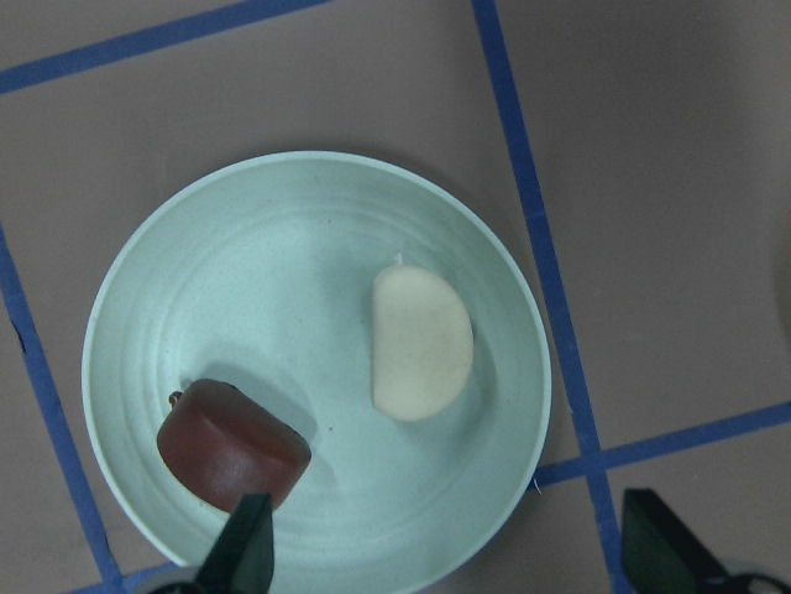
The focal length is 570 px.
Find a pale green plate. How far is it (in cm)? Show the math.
Location: (240, 285)
Edges: (83, 373), (549, 373)
Apparent size = 549 - 83 = 466 px
Physical size ≈ 19.7 cm
Depth = focal length × physical size / apparent size = 570 × 19.7 / 466 = 24.1 cm
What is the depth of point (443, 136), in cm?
25.8
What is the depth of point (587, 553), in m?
0.280
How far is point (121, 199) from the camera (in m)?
0.260
